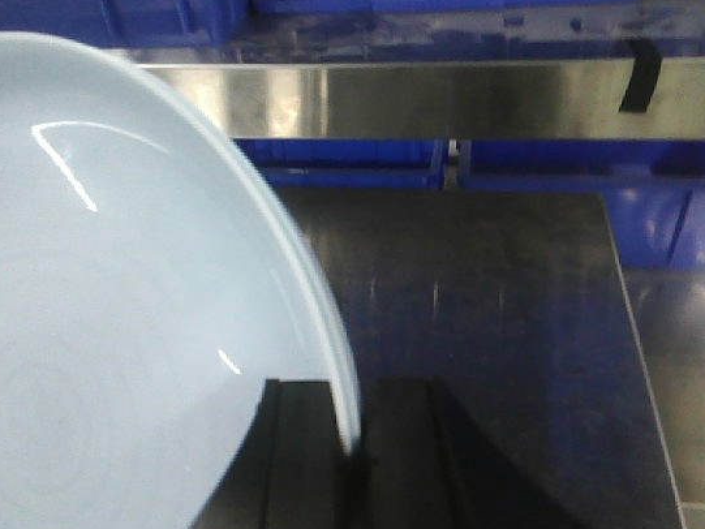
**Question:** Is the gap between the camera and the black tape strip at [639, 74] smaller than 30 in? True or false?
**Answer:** True

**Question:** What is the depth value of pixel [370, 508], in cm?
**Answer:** Roughly 8.4 cm.

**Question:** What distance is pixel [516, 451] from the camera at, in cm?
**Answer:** Depth: 32.3 cm.

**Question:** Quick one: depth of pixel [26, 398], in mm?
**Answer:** Looks like 159 mm.

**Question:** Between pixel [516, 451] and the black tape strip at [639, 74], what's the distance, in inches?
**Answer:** Straight line: 10.5 in.

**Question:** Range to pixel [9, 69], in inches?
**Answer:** Pixel [9, 69] sits about 5.4 in away.

